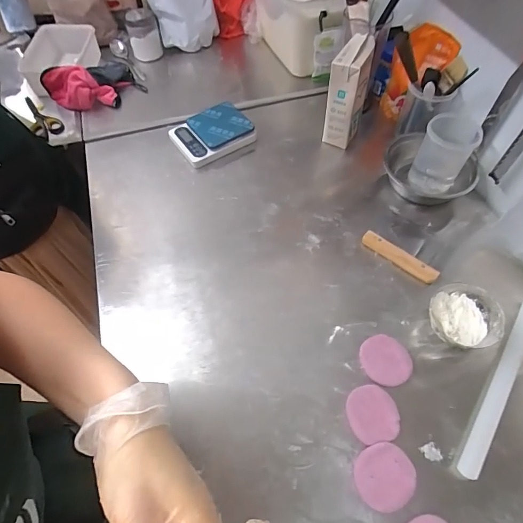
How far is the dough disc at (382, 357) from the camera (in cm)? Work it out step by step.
Edges: (359, 360), (412, 360)
Actual span ≈ 8.5 cm
Apparent span = 412 - 359 = 53 px
Focal length ≈ 370 px
Depth = focal length · actual span / apparent span = 370 · 8.5 / 53 = 59.3 cm
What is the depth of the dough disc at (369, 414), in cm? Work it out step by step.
Edges: (369, 384), (369, 445)
Actual span ≈ 9.2 cm
Apparent span = 445 - 384 = 61 px
Depth = focal length · actual span / apparent span = 370 · 9.2 / 61 = 55.8 cm
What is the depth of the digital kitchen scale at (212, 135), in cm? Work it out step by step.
Edges: (178, 149), (247, 118)
Actual span ≈ 18.1 cm
Apparent span = √((247 - 178)² + (149 - 118)²) = 76 px
Depth = focal length · actual span / apparent span = 370 · 18.1 / 76 = 88.1 cm
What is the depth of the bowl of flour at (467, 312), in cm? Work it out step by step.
Edges: (429, 316), (504, 316)
Actual span ≈ 12.5 cm
Apparent span = 504 - 429 = 75 px
Depth = focal length · actual span / apparent span = 370 · 12.5 / 75 = 61.7 cm
